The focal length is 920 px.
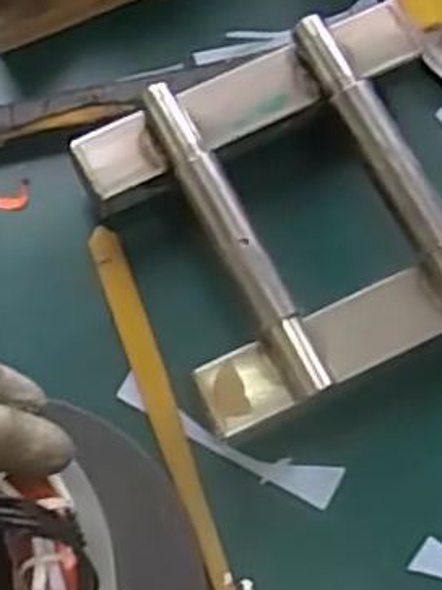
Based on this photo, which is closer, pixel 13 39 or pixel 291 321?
pixel 291 321

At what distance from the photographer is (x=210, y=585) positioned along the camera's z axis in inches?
17.33

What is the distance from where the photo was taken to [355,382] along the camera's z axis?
0.475 m

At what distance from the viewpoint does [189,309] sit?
0.529 metres

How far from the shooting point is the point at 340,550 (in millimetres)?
458

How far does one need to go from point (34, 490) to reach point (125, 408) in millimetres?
185

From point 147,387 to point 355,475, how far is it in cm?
11.5

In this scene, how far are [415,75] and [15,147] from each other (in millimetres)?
238

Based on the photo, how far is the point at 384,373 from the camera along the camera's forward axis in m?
0.476

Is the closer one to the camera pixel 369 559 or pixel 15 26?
pixel 369 559

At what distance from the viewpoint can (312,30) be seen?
0.499 meters

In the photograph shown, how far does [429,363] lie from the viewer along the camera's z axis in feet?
1.568

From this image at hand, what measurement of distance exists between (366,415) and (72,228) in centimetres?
19.1

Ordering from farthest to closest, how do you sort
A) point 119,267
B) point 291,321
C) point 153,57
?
point 153,57
point 119,267
point 291,321

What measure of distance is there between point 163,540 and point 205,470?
0.148 feet

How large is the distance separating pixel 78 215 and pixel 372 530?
9.14 inches

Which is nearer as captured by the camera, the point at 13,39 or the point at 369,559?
the point at 369,559

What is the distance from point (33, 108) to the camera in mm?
520

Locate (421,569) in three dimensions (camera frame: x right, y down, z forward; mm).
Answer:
(97, 134, 454)

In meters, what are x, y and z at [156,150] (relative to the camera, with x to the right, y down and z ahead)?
(-0.034, -0.076, 0.491)

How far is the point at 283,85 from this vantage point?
1.675 feet

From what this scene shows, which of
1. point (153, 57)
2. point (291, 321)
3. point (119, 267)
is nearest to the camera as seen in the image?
point (291, 321)

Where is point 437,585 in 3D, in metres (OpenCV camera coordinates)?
(0.104, 0.140, 0.450)
